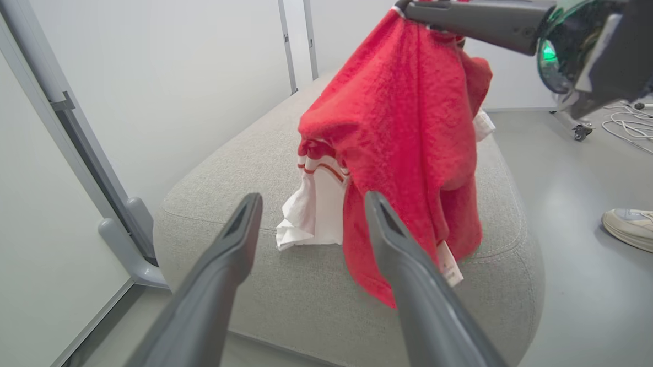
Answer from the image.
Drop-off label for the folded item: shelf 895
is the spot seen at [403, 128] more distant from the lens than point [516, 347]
No

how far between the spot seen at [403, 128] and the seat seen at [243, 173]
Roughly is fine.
31 centimetres

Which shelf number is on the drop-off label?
The label says shelf 895.

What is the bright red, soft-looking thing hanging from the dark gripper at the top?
It is a piece of red fabric.

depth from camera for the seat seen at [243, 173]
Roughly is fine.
42 centimetres

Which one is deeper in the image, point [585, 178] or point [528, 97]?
Point [528, 97]

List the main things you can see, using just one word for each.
Fabric, gripper, seat, shoe, cables, floor, panels

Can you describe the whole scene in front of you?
A dark gripper at the top right is holding up a piece of red fabric over a rounded grey padded surface, with a white cloth-like item with red stripes behind it. Pale panels stand at the left and back, and part of a shoe and some white cables are on the grey floor to the right. Two dark gripper fingers reach in from the bottom.

